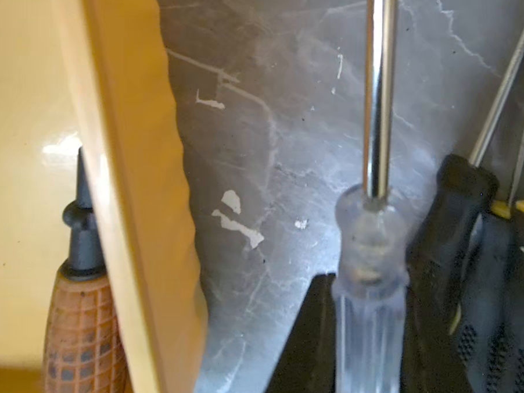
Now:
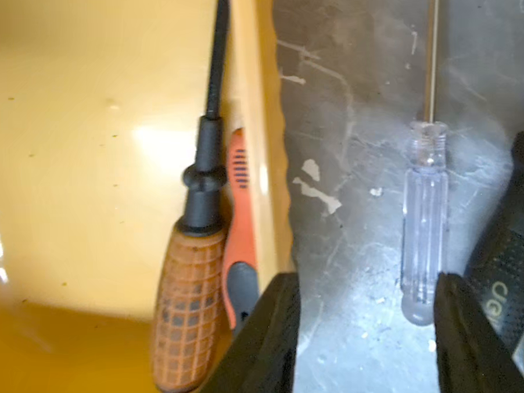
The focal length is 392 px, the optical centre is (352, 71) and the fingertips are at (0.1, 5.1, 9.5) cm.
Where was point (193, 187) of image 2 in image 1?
[75, 226]
